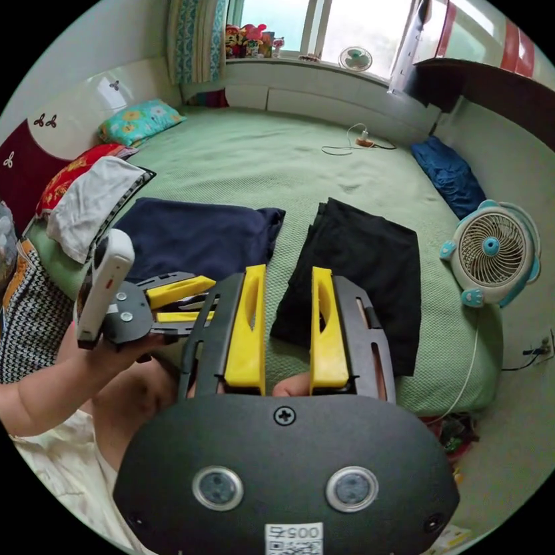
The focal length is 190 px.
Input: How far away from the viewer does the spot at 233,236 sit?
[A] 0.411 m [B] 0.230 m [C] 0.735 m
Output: A
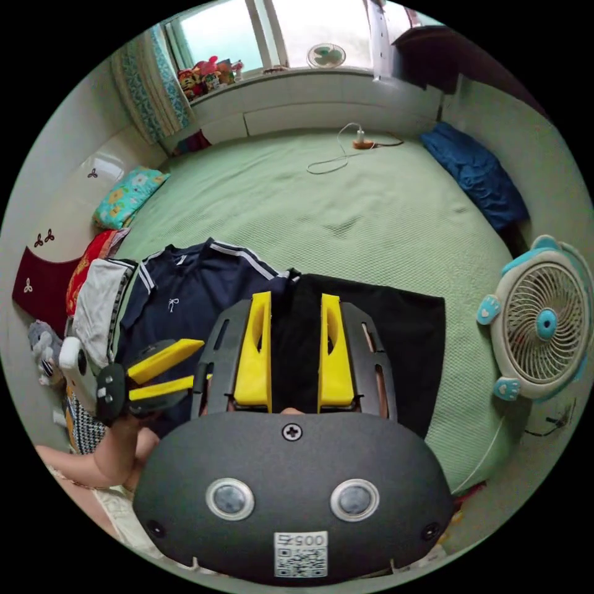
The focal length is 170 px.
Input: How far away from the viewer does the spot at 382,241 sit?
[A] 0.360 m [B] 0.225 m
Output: A
